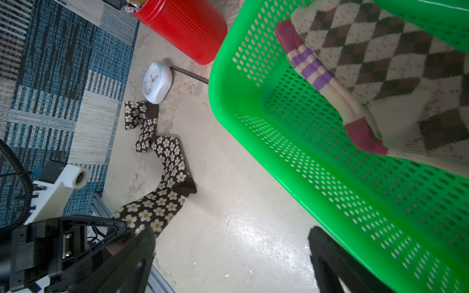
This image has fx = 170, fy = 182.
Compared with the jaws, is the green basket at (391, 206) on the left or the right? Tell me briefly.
Right.
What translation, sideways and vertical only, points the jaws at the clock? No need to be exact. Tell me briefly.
Just 20 cm to the left and 3 cm up.
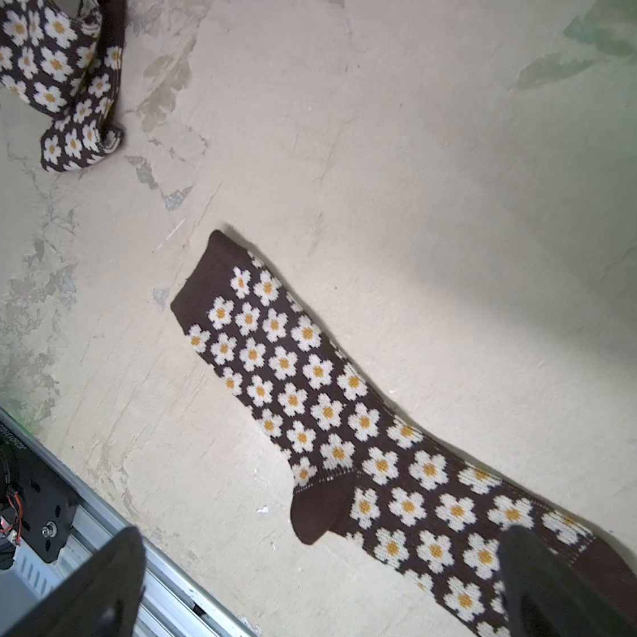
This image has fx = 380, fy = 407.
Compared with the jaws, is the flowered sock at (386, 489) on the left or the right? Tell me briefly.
Right.
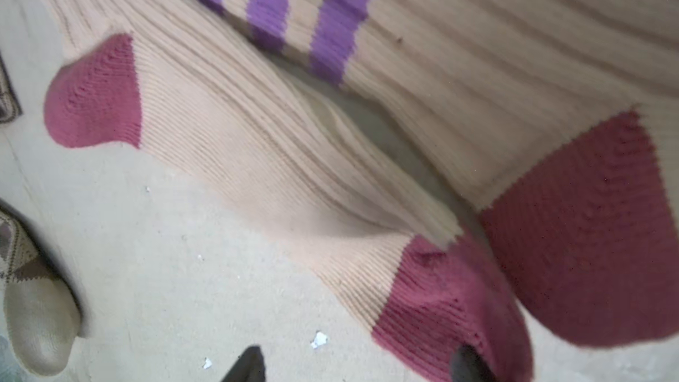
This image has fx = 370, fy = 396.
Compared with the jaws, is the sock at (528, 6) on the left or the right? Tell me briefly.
Right.
